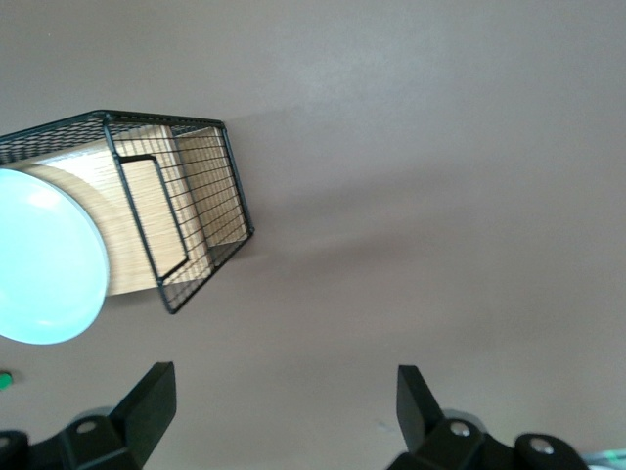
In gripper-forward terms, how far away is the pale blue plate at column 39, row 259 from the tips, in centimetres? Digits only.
23.6
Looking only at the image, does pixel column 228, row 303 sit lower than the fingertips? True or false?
False.
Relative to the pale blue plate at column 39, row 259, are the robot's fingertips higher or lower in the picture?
Lower.
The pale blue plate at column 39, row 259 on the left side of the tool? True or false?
True.
